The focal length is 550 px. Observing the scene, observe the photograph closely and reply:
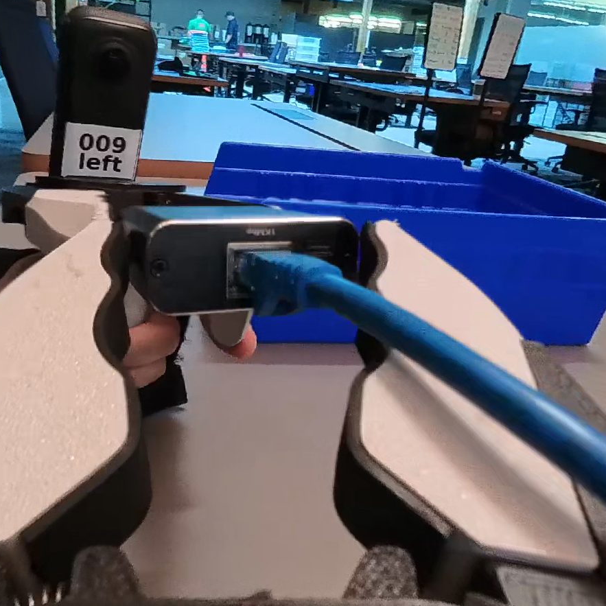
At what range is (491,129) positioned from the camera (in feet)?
12.631

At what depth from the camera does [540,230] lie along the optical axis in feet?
1.238

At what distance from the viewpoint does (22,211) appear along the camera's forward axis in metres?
0.185

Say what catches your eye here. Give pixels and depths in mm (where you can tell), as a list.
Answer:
- blue bin (476, 243): 370 mm
- blue ethernet cord (512, 407)

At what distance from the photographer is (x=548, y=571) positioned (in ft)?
0.216

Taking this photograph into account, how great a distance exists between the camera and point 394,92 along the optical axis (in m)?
3.384

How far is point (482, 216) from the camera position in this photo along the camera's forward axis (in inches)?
14.09
